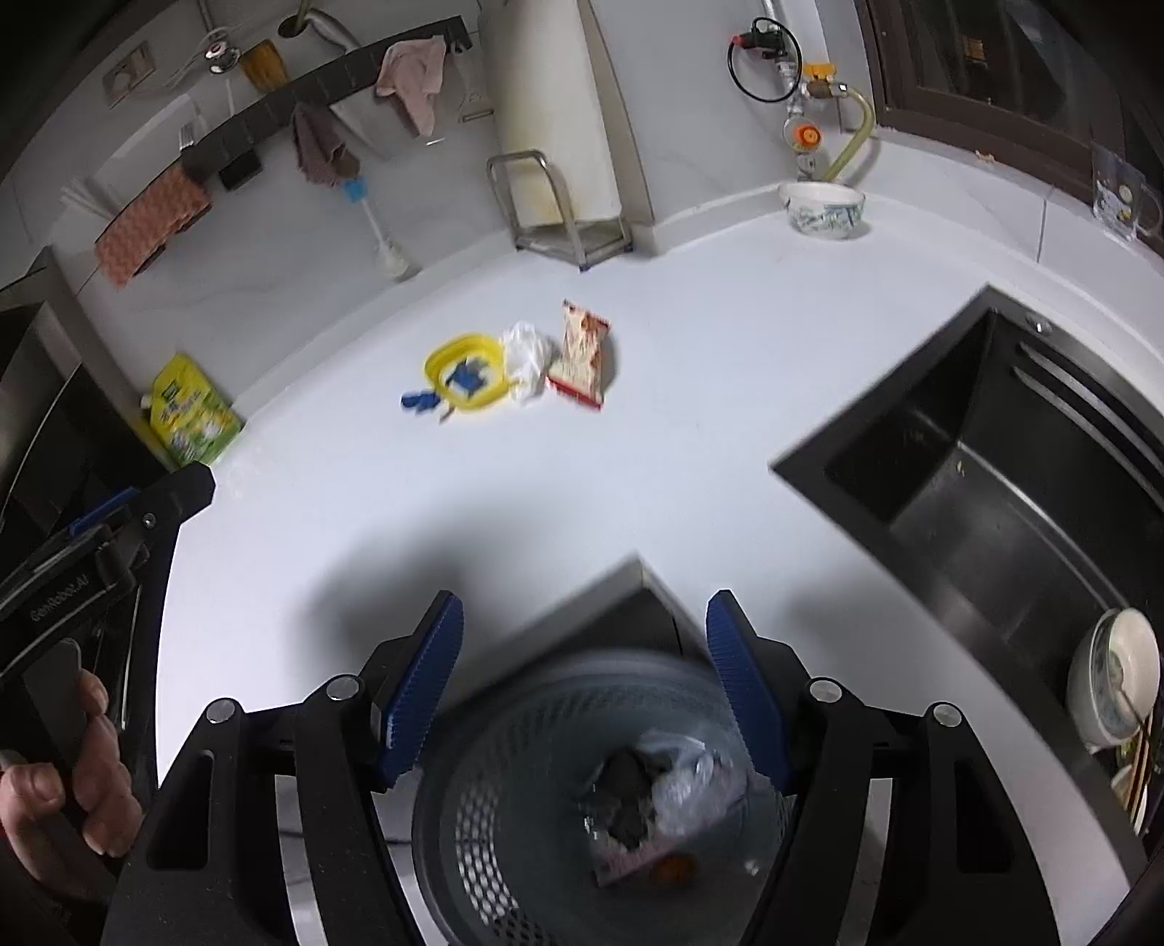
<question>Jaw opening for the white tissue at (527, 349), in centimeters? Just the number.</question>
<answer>4.0</answer>
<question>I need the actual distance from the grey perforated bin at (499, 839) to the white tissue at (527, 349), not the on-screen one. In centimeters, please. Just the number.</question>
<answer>41.8</answer>
